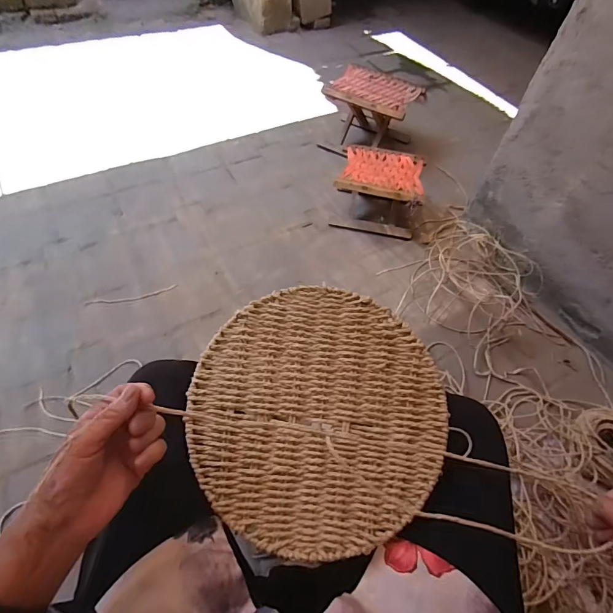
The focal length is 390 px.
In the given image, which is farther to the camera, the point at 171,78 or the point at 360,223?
the point at 171,78

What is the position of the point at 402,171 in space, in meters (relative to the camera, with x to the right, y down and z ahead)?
(0.319, -0.447, 1.292)

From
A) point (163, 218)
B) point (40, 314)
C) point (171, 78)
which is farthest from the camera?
point (171, 78)

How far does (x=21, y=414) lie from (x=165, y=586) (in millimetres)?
790

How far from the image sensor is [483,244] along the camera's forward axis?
1.322 meters

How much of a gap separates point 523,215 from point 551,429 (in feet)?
2.074

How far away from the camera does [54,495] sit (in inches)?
11.48

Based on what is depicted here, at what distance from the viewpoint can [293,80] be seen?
78.22 inches

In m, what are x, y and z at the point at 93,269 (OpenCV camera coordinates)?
(-0.640, -0.110, 1.168)

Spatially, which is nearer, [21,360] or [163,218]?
[21,360]

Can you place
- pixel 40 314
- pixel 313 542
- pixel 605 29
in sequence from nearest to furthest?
pixel 313 542 → pixel 605 29 → pixel 40 314

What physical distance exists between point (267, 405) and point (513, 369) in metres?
0.936

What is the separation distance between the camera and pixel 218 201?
4.636 ft

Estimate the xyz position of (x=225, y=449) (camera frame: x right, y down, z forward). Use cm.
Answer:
(-8.6, 15.3, 41.7)

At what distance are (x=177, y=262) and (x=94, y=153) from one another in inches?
35.29

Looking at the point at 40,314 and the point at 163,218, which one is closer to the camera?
the point at 40,314

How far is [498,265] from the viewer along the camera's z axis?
1.305 m

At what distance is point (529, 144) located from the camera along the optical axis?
1091 millimetres

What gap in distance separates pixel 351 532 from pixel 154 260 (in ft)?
3.406

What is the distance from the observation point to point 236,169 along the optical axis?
1.506 m

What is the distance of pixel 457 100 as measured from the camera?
2.081m

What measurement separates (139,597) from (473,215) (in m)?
1.379

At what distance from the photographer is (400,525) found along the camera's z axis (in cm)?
40.2
